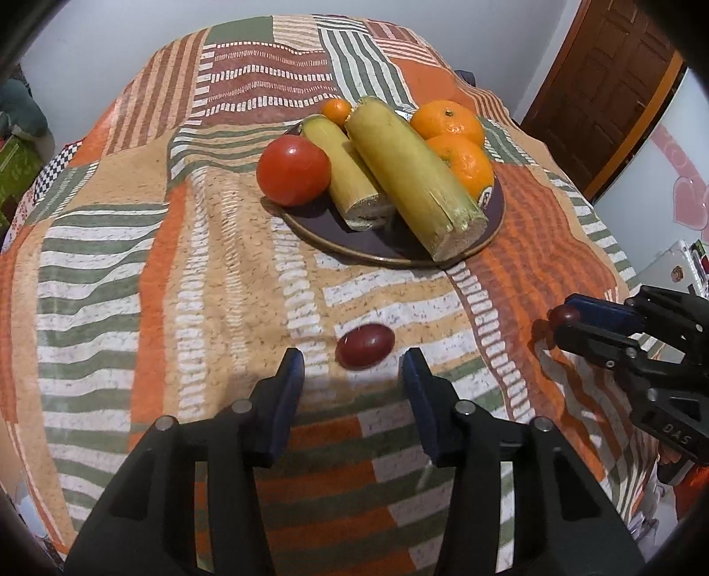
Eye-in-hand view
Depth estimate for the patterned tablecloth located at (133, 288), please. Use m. 0.131 metres
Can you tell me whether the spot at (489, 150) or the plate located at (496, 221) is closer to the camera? the plate located at (496, 221)
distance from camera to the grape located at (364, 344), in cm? 12.1 centimetres
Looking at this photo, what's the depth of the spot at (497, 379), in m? 0.128 metres
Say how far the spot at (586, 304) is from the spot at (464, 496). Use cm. 14.0 centimetres
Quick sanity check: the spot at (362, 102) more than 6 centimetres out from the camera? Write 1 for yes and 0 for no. 1
